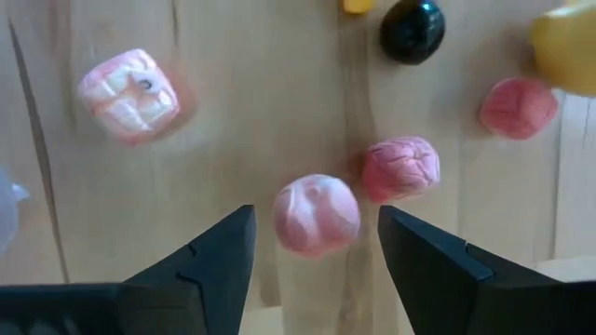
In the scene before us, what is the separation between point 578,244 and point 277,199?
0.541 feet

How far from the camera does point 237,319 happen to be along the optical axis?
83mm

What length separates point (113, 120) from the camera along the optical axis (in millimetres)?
93

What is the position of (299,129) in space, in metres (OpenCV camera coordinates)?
(0.001, -0.015, 0.127)

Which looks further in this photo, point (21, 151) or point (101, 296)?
point (21, 151)

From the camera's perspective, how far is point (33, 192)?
0.116 meters

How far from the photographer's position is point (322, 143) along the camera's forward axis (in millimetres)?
130

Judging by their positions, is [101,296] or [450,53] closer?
[101,296]

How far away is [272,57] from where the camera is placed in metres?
0.121

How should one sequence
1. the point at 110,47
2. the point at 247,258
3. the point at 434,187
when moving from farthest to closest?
the point at 434,187
the point at 110,47
the point at 247,258

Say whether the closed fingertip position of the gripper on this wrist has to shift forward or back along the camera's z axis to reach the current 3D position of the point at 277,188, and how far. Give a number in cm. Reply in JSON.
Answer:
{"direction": "forward", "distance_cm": 2.1}

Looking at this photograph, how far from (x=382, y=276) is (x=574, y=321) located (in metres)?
0.107

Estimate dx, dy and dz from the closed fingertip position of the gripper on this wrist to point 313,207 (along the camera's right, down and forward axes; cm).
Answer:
(-0.5, -0.4, -0.2)

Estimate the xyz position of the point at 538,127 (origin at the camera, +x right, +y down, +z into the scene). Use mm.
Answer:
(98, -16, 121)

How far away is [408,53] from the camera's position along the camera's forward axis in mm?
113

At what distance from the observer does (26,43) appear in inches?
4.24

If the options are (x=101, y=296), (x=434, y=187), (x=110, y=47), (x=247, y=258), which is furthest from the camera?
(x=434, y=187)

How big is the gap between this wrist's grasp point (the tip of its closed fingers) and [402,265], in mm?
31

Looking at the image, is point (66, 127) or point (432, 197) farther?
point (432, 197)

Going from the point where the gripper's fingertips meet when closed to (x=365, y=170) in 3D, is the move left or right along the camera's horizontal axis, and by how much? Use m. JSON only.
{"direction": "right", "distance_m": 0.018}

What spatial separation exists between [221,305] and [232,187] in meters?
0.063

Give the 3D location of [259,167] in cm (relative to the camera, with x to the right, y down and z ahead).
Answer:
(-1.6, 0.1, 12.7)

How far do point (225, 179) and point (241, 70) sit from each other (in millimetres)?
44

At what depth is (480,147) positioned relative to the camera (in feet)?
0.463

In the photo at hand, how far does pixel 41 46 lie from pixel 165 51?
0.043 metres

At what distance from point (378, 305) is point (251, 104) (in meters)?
0.112

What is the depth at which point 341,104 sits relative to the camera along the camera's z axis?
12.8cm
